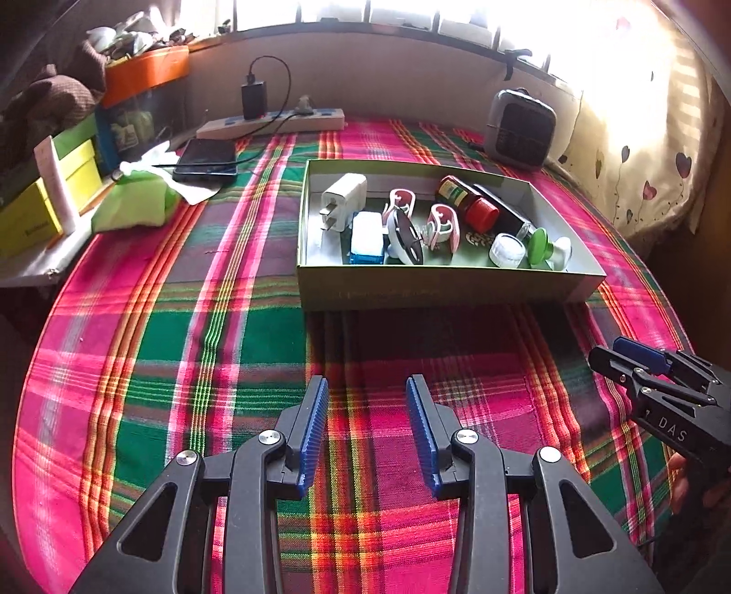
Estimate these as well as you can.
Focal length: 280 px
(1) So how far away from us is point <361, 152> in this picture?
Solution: 0.324 m
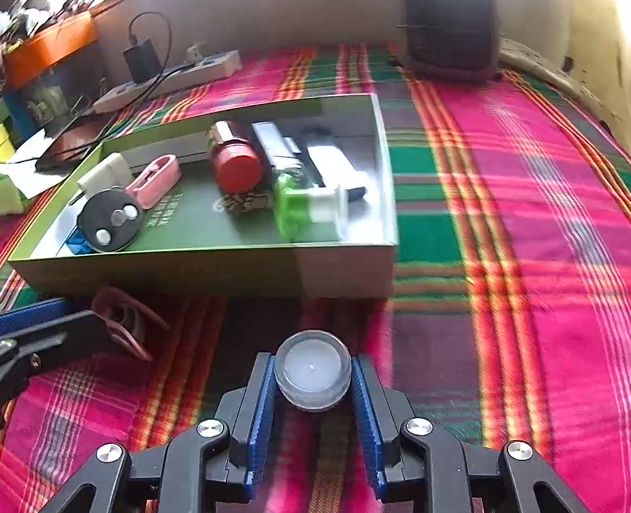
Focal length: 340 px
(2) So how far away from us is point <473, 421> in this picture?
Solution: 0.105 m
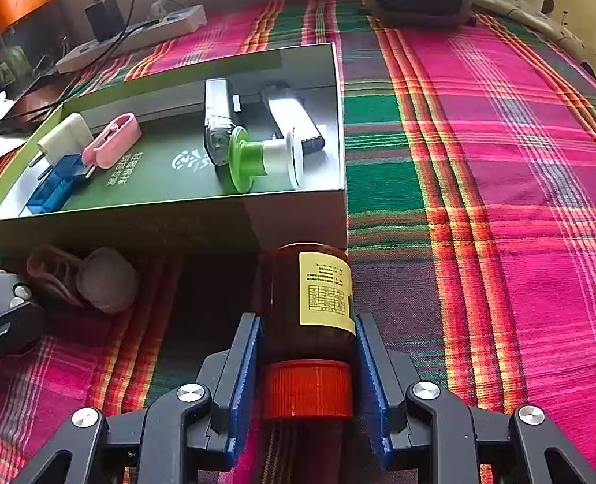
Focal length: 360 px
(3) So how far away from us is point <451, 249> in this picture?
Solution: 0.144 m
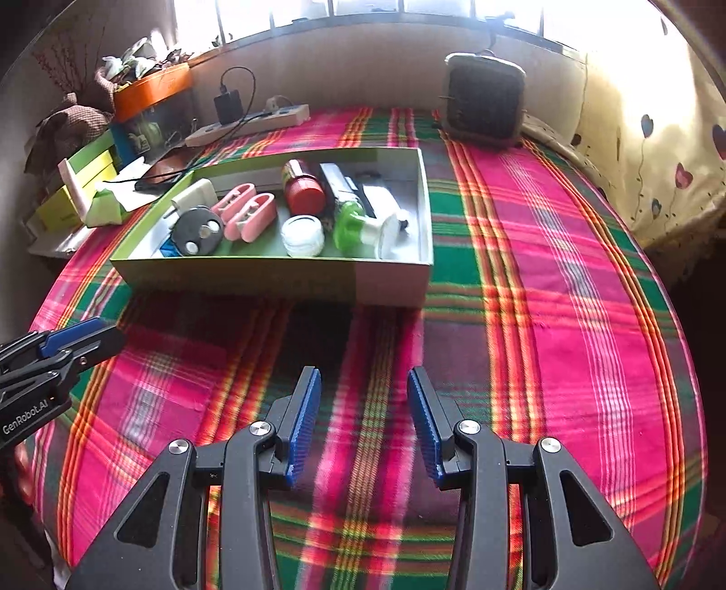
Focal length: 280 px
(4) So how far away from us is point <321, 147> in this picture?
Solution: 0.317 m
